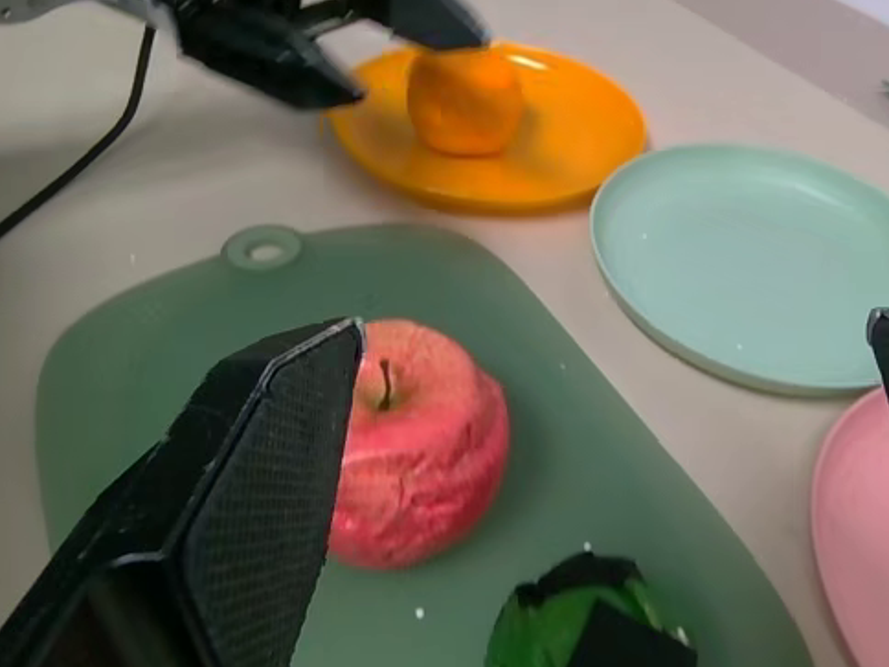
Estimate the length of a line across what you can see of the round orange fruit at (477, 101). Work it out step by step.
Real size: about 7.0 cm
Edge pixels: (408, 101), (524, 101)
Size in the image = 524 - 408 = 116 px
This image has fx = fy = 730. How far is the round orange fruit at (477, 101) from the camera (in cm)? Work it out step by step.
Depth = focal length * real size / size in the image = 730 * 7.0 / 116 = 44.1 cm
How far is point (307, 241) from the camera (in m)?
0.380
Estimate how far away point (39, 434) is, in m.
0.282
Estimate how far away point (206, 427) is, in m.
0.067
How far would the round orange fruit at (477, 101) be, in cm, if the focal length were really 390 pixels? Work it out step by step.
Depth = focal length * real size / size in the image = 390 * 7.0 / 116 = 23.5 cm
